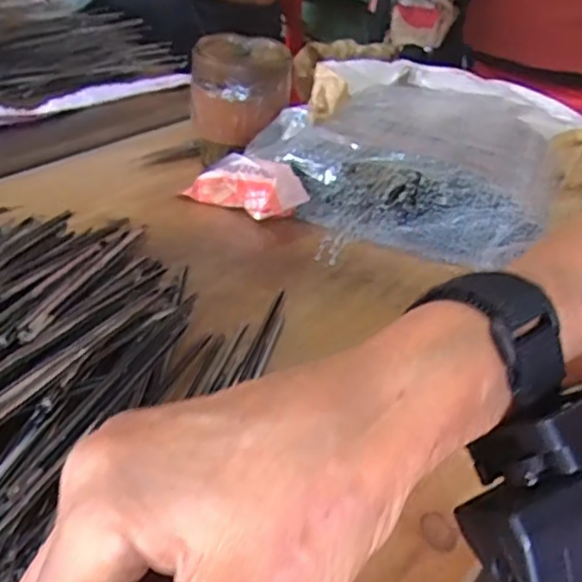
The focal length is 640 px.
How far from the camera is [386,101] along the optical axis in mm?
620

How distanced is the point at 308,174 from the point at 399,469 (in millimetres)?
374

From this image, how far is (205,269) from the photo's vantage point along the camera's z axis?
0.47m

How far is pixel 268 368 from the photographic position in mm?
392

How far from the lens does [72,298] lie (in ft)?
1.21

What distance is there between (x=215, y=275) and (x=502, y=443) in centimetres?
31.2

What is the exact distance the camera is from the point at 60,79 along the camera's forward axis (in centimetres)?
73.9

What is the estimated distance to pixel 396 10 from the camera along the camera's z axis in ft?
7.75

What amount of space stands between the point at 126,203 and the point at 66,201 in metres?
0.05

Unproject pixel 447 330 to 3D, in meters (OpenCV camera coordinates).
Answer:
(0.042, 0.010, 0.172)

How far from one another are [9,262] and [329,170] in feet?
0.79

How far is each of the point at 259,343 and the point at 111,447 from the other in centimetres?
25.1

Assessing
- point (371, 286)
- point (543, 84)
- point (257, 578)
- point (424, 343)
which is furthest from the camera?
point (543, 84)

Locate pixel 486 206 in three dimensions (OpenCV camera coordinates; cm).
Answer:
(14.0, -6.1, 46.0)

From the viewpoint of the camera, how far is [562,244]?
0.21 meters

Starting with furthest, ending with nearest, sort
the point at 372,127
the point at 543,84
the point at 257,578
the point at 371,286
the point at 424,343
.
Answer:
1. the point at 543,84
2. the point at 372,127
3. the point at 371,286
4. the point at 424,343
5. the point at 257,578

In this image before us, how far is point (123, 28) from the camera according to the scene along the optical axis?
849 millimetres

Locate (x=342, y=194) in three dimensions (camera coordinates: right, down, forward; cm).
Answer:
(4.0, -7.5, 49.6)

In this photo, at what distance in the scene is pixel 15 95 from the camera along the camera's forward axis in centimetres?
68.4

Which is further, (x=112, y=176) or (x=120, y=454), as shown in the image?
(x=112, y=176)

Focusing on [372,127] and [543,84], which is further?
[543,84]

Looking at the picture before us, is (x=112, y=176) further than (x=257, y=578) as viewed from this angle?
Yes

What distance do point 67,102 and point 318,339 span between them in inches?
16.35
